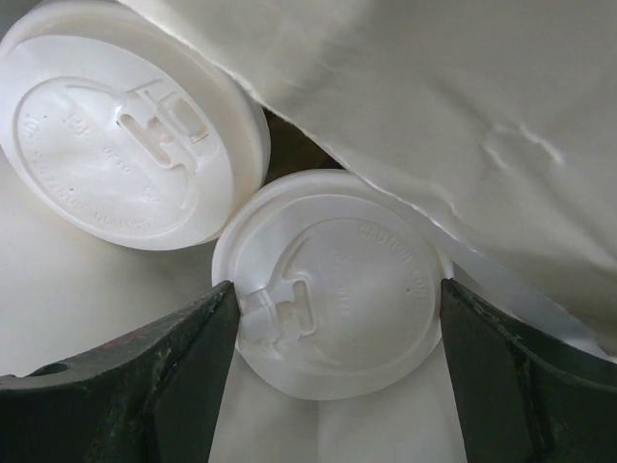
### Is the round white plastic lid near 329,264 small enough across to fit a 3 centimeters opening?
nope

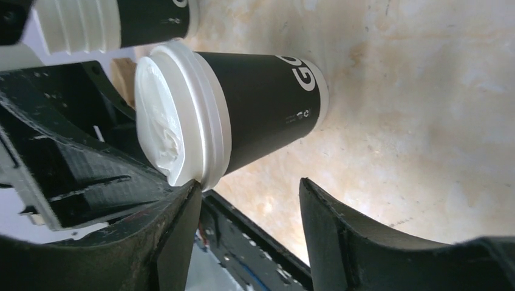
### Is the cup near 228,105 small enough across to fit a 10 centimeters opening?
yep

